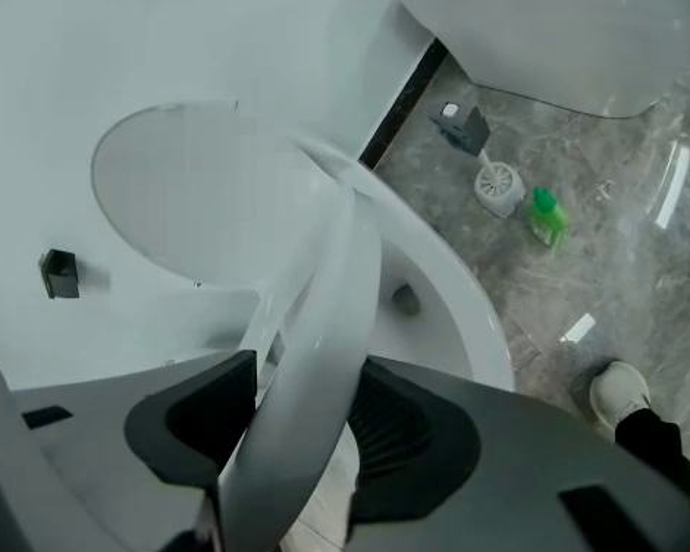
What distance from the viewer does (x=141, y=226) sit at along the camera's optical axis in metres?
0.306

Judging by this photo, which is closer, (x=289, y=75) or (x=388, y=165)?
(x=289, y=75)

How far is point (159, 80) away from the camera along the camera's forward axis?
0.972 feet

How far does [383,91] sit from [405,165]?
10.51 inches

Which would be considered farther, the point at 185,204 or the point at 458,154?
the point at 458,154

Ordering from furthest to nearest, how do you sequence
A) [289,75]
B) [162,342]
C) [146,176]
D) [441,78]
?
[162,342] → [441,78] → [289,75] → [146,176]

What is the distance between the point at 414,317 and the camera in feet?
1.768

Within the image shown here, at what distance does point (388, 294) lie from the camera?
563 millimetres

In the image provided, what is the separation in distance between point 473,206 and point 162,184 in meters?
0.740

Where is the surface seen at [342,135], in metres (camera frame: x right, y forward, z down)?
(0.008, 0.672, -0.475)

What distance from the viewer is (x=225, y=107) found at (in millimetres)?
250

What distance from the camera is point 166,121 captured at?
216mm

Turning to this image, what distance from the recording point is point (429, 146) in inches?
26.37

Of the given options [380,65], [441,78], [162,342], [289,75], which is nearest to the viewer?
[289,75]

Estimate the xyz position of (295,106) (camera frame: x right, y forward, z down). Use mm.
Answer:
(-127, 531, -499)

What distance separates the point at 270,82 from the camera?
0.449 metres

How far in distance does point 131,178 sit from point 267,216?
0.862 ft

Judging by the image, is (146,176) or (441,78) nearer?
(146,176)

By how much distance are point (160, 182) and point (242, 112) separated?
0.618ft

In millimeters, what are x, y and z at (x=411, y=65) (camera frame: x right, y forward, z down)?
(270, 576, -709)

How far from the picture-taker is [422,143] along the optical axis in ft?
2.256

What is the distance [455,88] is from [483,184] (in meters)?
0.419

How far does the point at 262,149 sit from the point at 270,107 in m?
0.346
